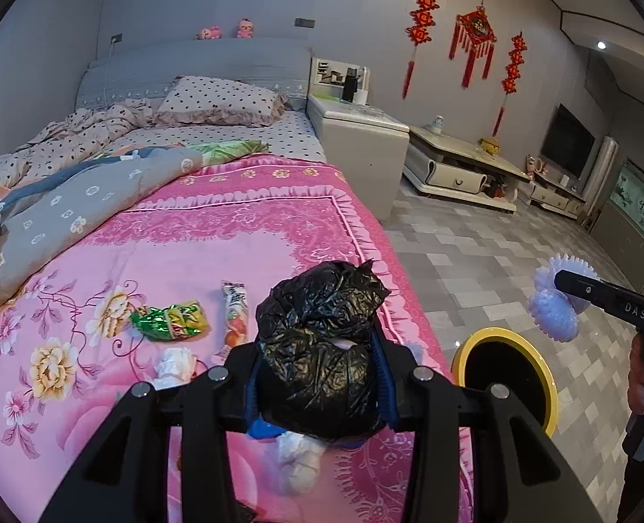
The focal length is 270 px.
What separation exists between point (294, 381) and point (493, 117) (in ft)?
10.793

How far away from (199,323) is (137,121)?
1.575m

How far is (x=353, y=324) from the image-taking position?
0.099 metres

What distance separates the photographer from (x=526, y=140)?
2388 mm

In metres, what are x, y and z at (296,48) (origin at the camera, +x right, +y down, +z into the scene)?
(-0.191, -1.587, 1.515)

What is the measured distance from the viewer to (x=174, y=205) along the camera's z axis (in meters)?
0.552

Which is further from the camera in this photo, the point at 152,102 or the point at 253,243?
the point at 152,102

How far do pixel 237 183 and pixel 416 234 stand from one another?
1208mm

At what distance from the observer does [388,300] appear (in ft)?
1.317

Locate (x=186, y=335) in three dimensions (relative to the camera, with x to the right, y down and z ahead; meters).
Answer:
(-0.174, 0.095, 0.300)

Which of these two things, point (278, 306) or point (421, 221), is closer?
point (278, 306)

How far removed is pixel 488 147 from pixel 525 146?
95.5cm

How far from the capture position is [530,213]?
8.164ft

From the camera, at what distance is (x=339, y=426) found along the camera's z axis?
8.0 cm

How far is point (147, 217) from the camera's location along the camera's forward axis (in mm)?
497

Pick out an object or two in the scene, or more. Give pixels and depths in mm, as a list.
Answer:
- crumpled black bag [321, 329]: 97 mm

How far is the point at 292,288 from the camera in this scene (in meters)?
0.109

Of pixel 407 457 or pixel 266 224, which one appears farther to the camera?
pixel 266 224
